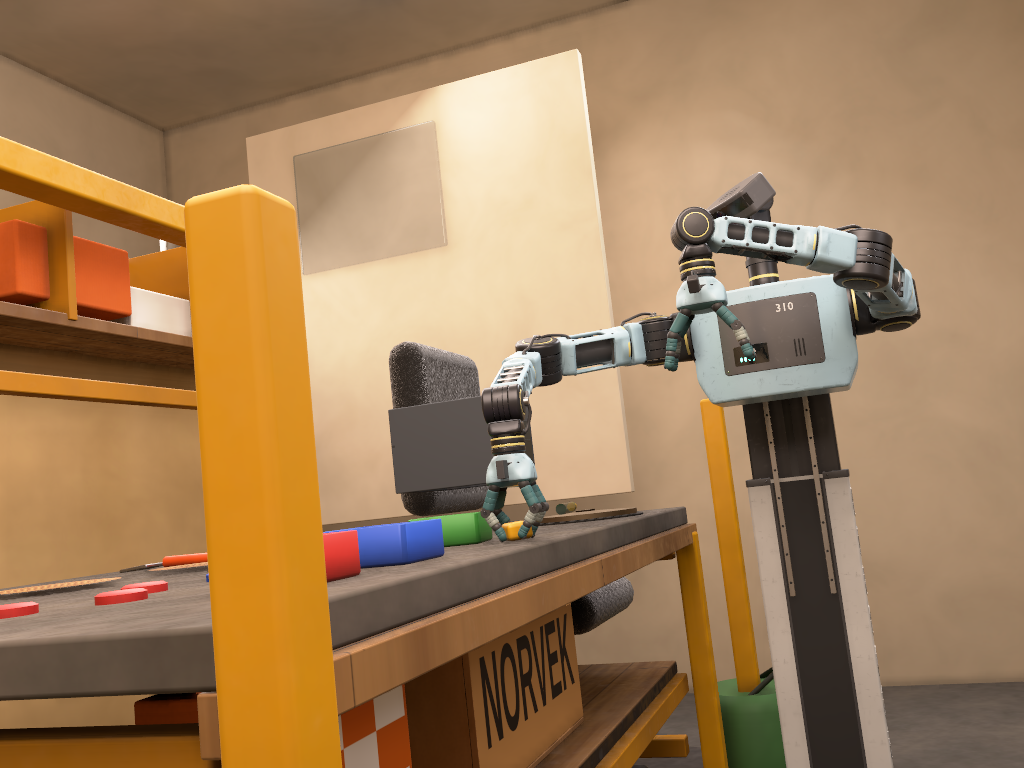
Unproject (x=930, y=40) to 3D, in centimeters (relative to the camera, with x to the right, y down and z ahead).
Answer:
(177.7, -145.8, 404.0)

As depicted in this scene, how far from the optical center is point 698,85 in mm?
4369

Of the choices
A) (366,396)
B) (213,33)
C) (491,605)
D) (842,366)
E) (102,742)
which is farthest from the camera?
(213,33)

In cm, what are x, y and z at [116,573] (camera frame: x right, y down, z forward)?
(-93.3, 44.7, 224.4)

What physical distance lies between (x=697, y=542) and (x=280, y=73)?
3461mm

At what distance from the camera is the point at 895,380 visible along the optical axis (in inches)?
156.87

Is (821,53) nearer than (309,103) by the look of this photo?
Yes

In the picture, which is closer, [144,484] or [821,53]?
[144,484]

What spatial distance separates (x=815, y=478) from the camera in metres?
2.02

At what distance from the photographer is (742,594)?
268.2cm

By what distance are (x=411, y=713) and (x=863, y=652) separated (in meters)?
0.98

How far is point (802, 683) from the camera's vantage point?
2.01m

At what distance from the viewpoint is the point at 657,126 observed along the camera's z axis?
4420 mm

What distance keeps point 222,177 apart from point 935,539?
400.5 centimetres

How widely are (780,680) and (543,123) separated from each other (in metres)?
2.56

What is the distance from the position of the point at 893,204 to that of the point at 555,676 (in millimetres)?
2953

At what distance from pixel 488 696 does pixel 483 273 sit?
100.02 inches

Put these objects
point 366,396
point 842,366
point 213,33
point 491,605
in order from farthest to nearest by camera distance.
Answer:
point 213,33, point 366,396, point 842,366, point 491,605

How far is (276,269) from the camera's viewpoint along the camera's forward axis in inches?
25.30

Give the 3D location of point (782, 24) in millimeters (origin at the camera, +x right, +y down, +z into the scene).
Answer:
(1211, -1609, 4259)

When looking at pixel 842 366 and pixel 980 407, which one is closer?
pixel 842 366

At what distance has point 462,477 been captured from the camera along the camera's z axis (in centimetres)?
239.6

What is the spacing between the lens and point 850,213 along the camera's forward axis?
409.7 centimetres
